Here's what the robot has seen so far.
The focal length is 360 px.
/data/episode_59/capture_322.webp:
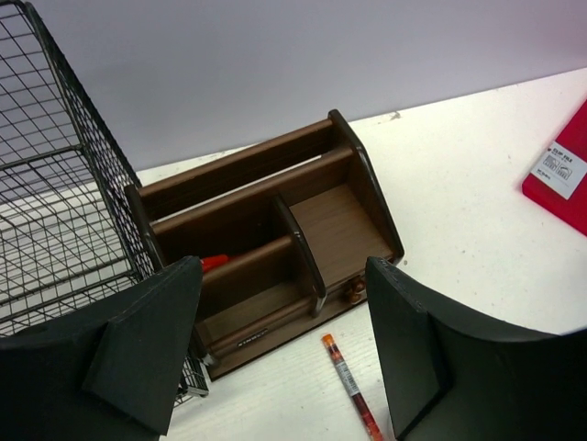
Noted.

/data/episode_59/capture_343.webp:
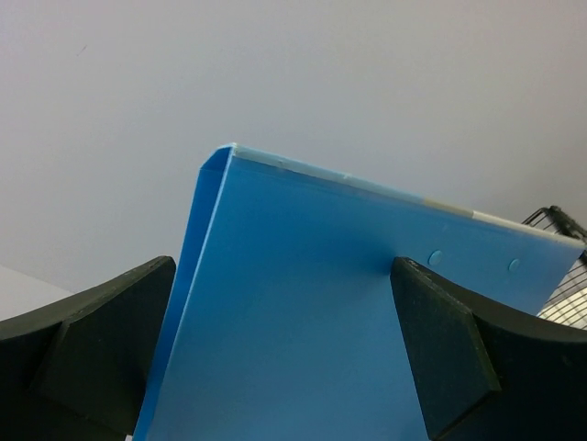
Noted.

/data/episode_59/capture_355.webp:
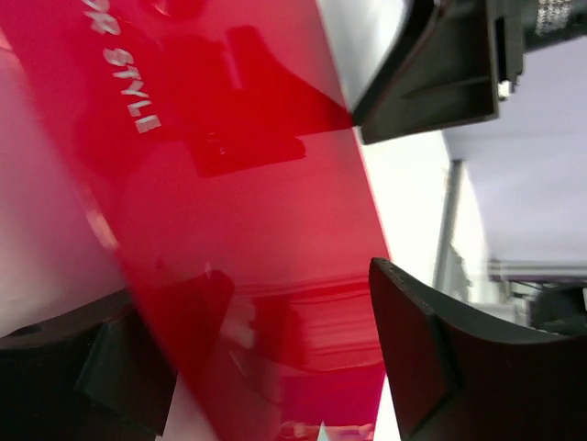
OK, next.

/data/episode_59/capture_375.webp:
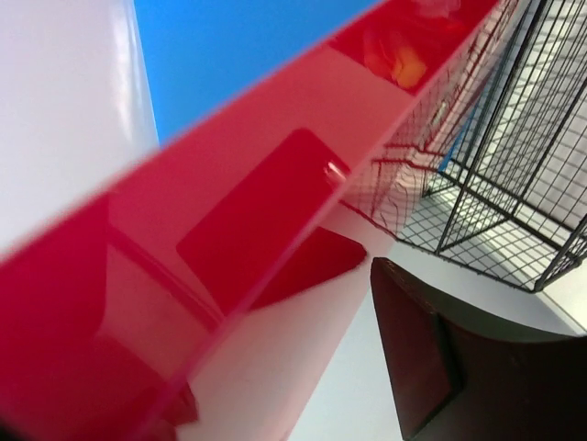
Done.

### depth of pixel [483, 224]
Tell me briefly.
451 millimetres or so.

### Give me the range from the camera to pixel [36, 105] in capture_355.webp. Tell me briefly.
It's about 104 millimetres away.

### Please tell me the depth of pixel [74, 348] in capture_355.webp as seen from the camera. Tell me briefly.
It's 67 millimetres away.

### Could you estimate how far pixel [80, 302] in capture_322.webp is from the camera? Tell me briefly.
The camera is 355 millimetres from pixel [80, 302] in capture_322.webp.

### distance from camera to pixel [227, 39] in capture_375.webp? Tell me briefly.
228 millimetres, roughly.

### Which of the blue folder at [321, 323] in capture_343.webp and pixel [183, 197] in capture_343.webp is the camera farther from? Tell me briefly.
Pixel [183, 197] in capture_343.webp, by depth.

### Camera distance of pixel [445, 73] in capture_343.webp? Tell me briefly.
Approximately 281 millimetres.

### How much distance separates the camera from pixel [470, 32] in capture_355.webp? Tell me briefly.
It's about 192 millimetres away.

